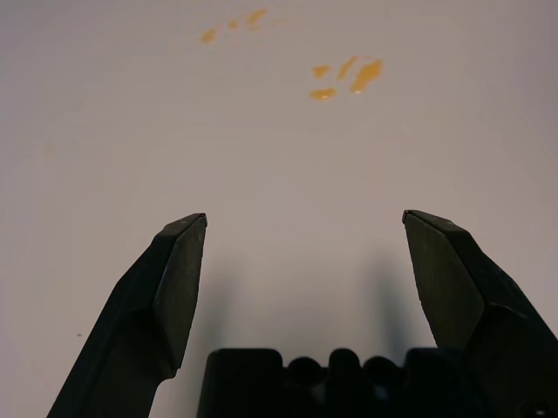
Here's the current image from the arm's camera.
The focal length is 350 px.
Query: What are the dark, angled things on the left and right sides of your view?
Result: They are the two fingers of my gripper.
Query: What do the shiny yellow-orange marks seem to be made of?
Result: They seem to be a spilled liquid or sauce.
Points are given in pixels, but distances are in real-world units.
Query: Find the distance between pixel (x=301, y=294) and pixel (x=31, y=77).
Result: Roughly 35.4 cm.
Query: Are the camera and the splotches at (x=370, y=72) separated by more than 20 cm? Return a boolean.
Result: True
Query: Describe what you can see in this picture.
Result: My open black gripper is over a plain pale surface with a few glossy yellow-orange splotches on its far part.
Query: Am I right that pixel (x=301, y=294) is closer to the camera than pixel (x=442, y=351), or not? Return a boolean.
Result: False
